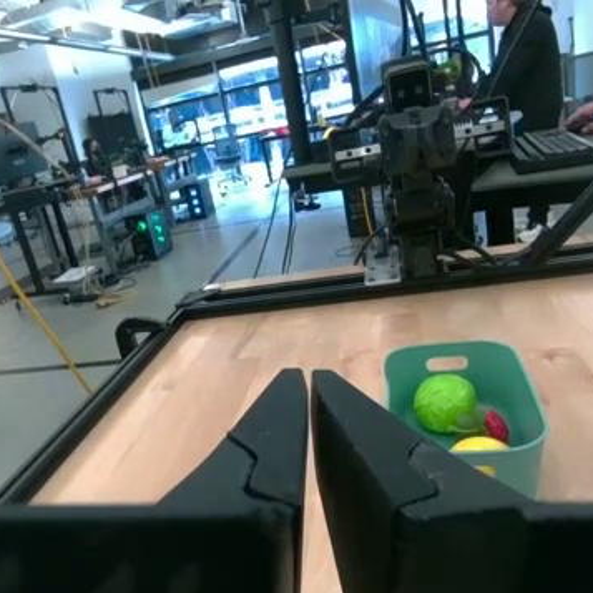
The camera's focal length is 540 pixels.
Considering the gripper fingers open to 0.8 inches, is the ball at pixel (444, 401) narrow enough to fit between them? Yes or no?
no
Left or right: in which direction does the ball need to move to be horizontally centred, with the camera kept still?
left
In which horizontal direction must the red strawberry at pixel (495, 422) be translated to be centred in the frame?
left
